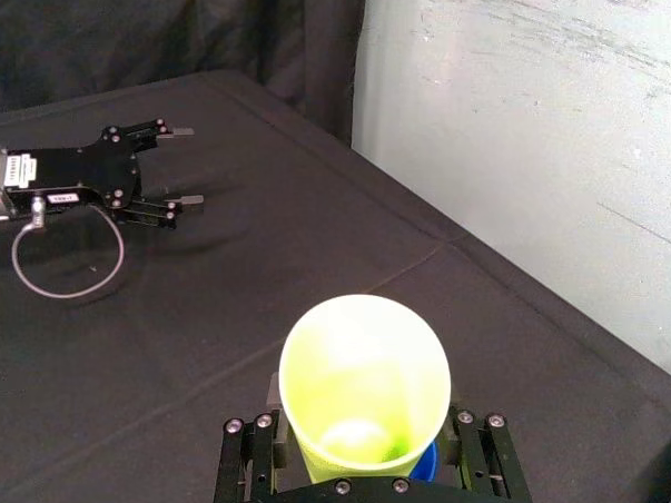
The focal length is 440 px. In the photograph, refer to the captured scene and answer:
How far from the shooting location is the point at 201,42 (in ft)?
2.458

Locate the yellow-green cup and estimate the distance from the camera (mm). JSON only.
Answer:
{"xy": [362, 380], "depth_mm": 181}

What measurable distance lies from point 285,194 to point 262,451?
0.414 m

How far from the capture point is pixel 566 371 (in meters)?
0.365

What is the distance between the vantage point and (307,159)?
0.594 metres

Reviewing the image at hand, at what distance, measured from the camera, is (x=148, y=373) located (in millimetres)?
350

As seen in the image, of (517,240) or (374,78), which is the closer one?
(517,240)

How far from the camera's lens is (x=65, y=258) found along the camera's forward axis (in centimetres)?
43.8

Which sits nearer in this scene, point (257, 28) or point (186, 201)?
point (186, 201)

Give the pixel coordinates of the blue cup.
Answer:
(424, 461)

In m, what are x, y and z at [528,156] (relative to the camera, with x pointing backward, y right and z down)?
(-0.694, 0.305, -0.151)

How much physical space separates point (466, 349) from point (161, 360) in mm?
257

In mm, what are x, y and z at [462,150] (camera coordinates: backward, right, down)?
(-805, 233, -185)

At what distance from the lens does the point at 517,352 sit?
0.377 metres

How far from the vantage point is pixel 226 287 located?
0.421m

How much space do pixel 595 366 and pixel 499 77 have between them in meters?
0.489

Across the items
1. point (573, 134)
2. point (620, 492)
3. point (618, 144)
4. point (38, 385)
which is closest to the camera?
point (620, 492)

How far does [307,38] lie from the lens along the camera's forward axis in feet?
2.711

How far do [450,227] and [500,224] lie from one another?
0.339 m
